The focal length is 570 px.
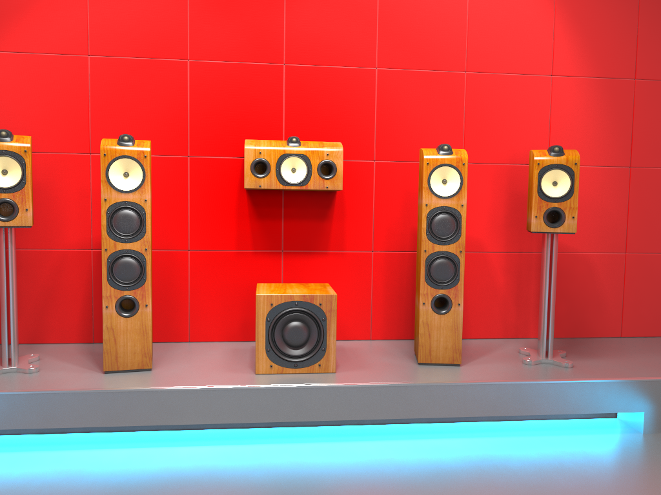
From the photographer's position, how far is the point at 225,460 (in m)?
2.24

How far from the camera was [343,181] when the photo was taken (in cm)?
313

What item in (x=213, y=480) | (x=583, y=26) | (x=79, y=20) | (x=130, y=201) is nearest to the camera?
(x=213, y=480)

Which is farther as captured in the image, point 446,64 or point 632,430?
point 446,64

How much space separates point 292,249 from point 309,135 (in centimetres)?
62

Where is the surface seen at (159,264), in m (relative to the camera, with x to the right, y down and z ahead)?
(-0.91, 0.09, 3.05)

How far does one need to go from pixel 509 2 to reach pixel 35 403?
305 cm

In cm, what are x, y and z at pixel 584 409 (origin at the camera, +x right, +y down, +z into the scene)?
(112, 72, 253)

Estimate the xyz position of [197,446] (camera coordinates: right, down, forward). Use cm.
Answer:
(-55, 82, 237)

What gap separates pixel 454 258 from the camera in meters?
2.68

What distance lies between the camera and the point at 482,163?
3.21 m

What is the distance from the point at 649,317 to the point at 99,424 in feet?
9.97

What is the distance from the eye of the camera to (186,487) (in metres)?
2.02

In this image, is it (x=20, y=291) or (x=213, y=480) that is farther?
(x=20, y=291)

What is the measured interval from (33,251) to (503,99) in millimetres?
2660

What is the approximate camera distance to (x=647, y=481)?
2126mm

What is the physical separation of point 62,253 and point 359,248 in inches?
61.9

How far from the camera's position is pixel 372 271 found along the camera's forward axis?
10.5 ft

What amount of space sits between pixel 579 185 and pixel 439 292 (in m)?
1.23

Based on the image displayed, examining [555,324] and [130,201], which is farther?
[555,324]

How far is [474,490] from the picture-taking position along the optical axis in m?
2.03

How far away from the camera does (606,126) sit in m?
3.27

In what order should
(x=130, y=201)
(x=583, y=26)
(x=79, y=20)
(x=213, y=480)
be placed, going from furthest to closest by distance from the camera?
(x=583, y=26) → (x=79, y=20) → (x=130, y=201) → (x=213, y=480)
